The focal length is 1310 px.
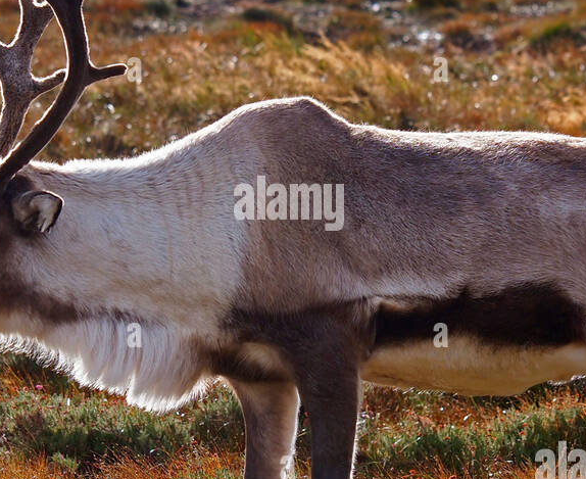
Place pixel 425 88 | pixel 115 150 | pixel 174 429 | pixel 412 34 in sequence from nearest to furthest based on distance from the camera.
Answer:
pixel 174 429 → pixel 115 150 → pixel 425 88 → pixel 412 34

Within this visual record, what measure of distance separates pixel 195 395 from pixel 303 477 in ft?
3.37

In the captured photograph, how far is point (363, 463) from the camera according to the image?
21.1ft

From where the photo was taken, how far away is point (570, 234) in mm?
5066

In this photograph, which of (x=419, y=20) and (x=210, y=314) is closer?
(x=210, y=314)

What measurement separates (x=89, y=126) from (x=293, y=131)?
6.14 meters

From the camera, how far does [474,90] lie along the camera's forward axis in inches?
528

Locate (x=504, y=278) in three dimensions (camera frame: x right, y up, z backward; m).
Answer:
(0.81, -0.15, -5.02)

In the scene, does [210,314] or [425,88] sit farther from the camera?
[425,88]

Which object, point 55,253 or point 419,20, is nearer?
point 55,253

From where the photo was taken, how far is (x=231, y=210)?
17.1 feet

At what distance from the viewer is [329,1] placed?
22649 millimetres

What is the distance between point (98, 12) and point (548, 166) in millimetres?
15233

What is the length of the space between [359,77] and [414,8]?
9.47 m

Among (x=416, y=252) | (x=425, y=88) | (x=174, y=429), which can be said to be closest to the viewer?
(x=416, y=252)

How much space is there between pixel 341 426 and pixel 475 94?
8.58 m

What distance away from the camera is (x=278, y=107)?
5.48 m

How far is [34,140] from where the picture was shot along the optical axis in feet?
17.2

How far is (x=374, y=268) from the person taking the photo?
16.6ft

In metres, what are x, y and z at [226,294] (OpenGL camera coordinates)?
(-0.26, -0.21, -5.08)

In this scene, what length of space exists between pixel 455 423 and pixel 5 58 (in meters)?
3.02

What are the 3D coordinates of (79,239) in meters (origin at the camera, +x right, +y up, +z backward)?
(-0.85, 0.00, -5.21)

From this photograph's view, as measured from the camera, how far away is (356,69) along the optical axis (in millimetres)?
12759
